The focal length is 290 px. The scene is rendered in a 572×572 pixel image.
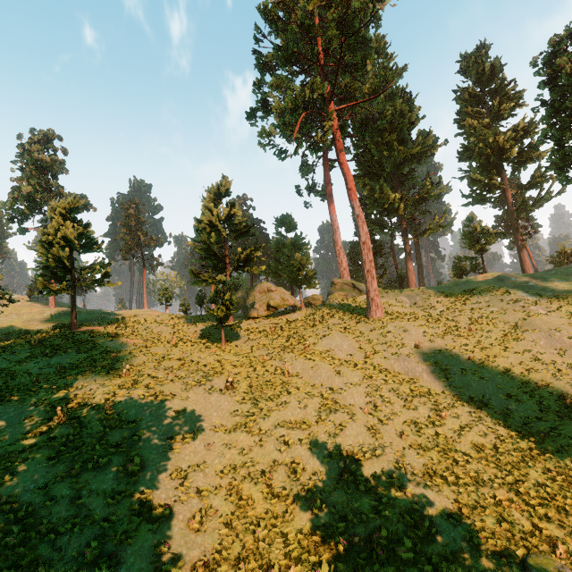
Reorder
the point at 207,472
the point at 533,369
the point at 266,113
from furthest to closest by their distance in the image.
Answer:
the point at 266,113 → the point at 533,369 → the point at 207,472

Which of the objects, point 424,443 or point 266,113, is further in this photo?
point 266,113

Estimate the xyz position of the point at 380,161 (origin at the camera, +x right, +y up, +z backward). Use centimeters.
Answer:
(1795, 2373, -5444)

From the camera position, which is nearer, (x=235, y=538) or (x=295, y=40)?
(x=235, y=538)

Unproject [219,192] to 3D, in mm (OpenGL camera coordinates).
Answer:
(-7552, 10593, -32438)

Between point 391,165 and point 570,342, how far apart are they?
3642cm

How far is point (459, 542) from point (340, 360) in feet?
39.2

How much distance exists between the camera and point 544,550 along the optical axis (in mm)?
9602

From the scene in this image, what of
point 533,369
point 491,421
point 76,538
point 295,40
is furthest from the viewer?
point 295,40

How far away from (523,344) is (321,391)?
16.6 metres

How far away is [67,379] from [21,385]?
2.32 m

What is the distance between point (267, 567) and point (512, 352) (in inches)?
854

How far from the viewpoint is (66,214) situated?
2858cm

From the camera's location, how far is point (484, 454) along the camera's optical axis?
45.6ft

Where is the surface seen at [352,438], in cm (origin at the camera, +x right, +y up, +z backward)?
(332, -759, -1425)

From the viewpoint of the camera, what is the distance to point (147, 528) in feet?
30.7

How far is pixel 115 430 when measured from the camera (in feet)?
43.2

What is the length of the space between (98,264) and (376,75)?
127 feet

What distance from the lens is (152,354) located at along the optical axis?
2052 cm

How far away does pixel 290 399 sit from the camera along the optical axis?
16250 millimetres

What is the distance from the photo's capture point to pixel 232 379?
57.5ft

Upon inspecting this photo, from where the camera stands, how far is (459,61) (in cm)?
5084

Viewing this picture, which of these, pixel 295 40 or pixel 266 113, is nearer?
pixel 295 40
